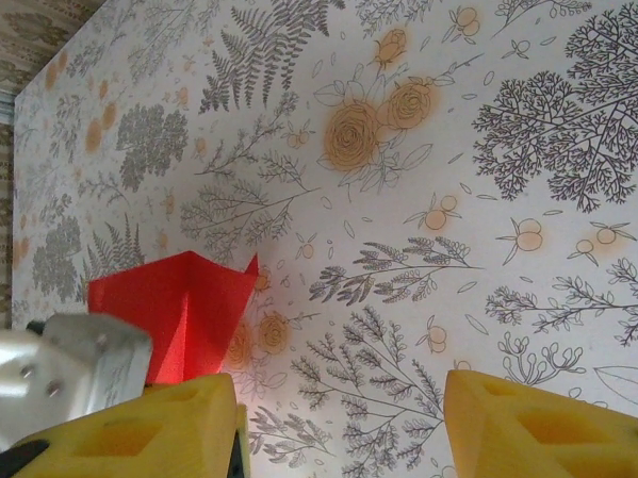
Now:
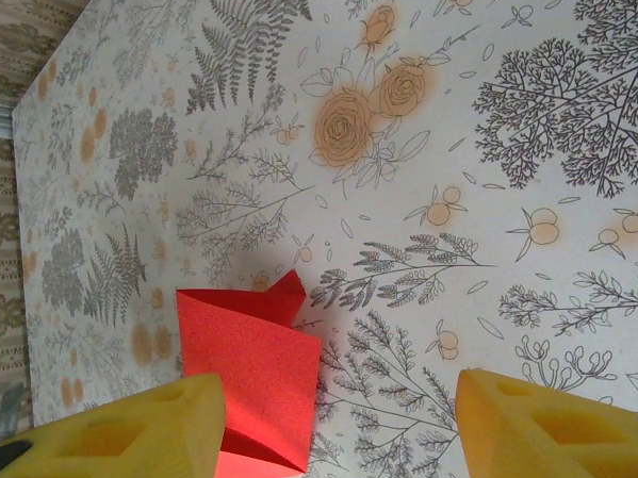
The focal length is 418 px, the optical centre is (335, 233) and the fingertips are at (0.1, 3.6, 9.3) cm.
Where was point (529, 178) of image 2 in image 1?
[519, 191]
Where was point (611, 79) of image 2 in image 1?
[594, 110]
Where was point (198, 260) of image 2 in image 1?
[200, 252]
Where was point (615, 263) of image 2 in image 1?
[589, 270]
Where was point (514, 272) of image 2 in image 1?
[501, 274]
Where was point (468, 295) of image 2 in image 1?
[458, 294]
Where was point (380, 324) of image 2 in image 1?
[375, 318]
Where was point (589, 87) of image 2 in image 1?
[574, 116]
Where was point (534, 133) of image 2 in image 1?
[525, 152]
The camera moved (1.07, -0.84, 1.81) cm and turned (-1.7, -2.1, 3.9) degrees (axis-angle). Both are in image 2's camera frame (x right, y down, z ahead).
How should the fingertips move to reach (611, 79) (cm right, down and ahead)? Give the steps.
Match in image 1: (594, 110)
Lens distortion: small
Without the rotation = (594, 110) rotated by (1.7, 2.1, -3.9) degrees = (609, 75)
Shift in y = 75 - 79 = -4 px, too small to triangulate
Estimated depth ≈ 15.5 cm
Right of the camera ≈ 10.4 cm
Down from the camera ≈ -5.8 cm
From the fingertips = (right, down, depth) - fingertips = (10.4, -5.8, 15.5) - (0.1, 3.6, 9.3) = (10.3, -9.4, 6.2) cm
Is that point where the fingertips would close? no
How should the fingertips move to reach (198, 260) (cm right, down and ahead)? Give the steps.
Match in image 1: (200, 252)
Lens distortion: small
Without the rotation = (200, 252) rotated by (1.7, 2.1, -3.9) degrees = (218, 248)
Shift in x = 218 - 198 = 20 px
Pixels from centre = 218 - 335 = -117 px
Depth = (focal length · move right - pixels from centre · move ahead) / shift = (418 · 1.07 - (-117) · 1.81) / 20 = (447.26 - (-211.77)) / 20 = 659.03 / 20 = 33.0 cm
Right of the camera = (x - centre x) · depth / focal length = (198 - 335) · 33.0 / 418 = -10.8 cm
Down from the camera = (y - centre y) · depth / focal length = (260 - 233) · 33.0 / 418 = 2.1 cm
From the fingertips = (right, down, depth) - fingertips = (-10.8, 2.1, 33.0) - (0.1, 3.6, 9.3) = (-10.9, -1.5, 23.7) cm
Is that point where the fingertips would close? no
